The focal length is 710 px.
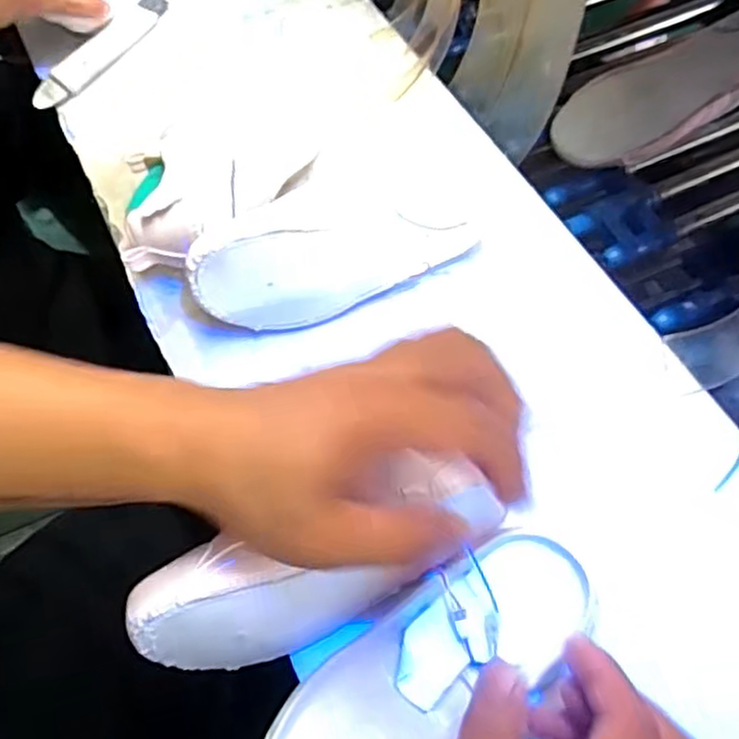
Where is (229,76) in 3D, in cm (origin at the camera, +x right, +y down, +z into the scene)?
(-12.3, -25.4, 62.7)

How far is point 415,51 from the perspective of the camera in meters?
0.615

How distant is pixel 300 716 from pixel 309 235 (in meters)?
0.263

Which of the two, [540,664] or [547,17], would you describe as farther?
[547,17]

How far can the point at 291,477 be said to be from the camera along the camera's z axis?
26.5 cm

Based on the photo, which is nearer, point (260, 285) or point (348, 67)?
point (260, 285)

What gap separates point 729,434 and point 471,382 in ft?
0.718

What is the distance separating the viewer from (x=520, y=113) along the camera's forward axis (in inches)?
22.37

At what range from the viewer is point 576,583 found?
1.176 ft

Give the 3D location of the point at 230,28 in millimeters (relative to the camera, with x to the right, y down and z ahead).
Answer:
(-127, -308, 655)

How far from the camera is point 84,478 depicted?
29.1 centimetres

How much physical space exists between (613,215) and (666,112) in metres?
0.097

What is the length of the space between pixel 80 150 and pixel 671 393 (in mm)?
477

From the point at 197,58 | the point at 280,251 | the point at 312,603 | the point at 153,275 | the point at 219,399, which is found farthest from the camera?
the point at 197,58

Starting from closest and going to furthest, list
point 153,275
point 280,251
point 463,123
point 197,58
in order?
point 280,251 < point 153,275 < point 463,123 < point 197,58

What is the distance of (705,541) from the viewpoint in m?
0.407

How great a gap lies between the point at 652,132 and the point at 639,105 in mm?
25

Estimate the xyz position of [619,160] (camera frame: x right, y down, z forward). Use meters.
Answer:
(0.204, -0.170, 0.605)

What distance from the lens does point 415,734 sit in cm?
33.3

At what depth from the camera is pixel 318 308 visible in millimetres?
459

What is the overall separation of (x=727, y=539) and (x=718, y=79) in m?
0.383

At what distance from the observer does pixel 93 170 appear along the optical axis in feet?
1.826

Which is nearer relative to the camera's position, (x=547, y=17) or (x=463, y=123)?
(x=547, y=17)
